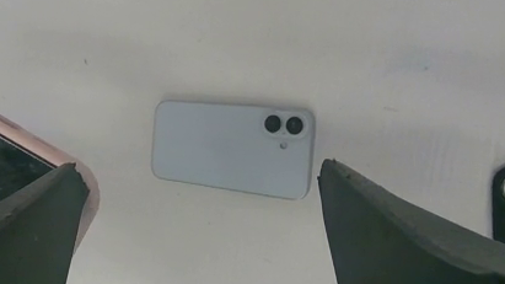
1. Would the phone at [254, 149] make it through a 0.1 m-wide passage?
Yep
